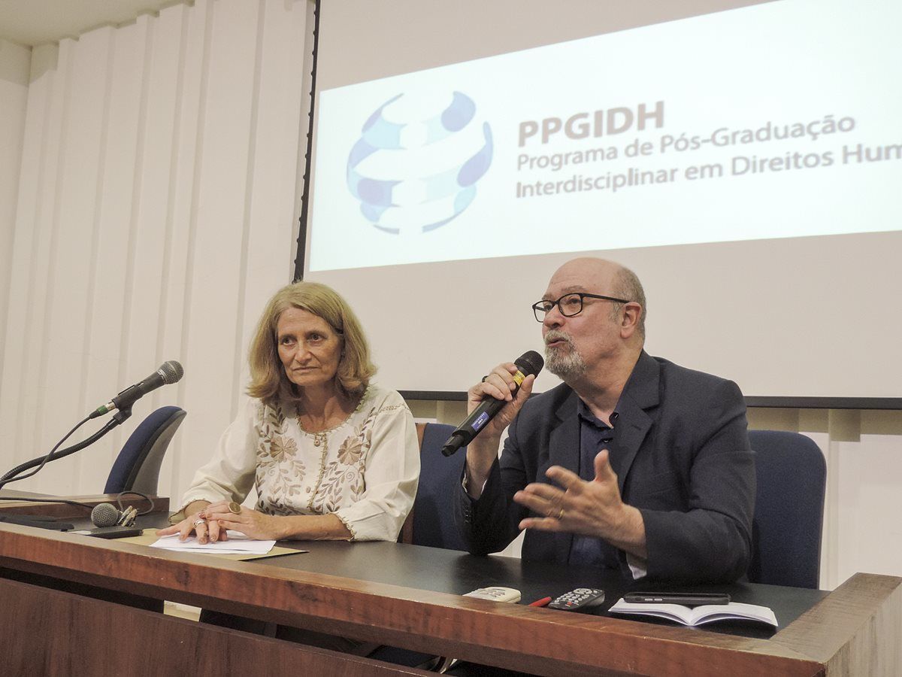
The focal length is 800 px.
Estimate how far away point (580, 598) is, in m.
1.040
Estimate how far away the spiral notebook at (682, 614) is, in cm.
99.5
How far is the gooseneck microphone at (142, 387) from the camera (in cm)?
195.1
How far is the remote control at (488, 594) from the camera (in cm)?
104.9
